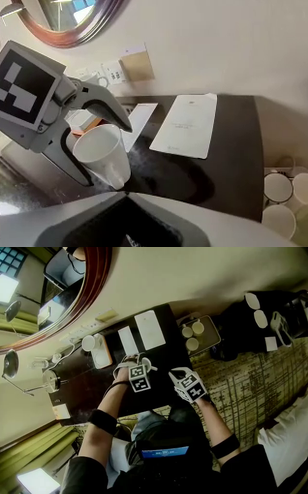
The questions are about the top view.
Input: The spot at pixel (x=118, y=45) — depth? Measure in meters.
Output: 0.429 meters
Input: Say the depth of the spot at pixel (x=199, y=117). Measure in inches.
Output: 13.5 inches
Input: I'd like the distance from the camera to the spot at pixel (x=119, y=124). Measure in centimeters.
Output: 23.1 centimeters
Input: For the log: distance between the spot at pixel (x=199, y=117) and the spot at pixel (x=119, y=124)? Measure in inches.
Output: 7.8 inches
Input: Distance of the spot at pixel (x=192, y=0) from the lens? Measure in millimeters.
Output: 276 millimeters
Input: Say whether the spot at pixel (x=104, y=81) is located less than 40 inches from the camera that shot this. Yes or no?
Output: yes
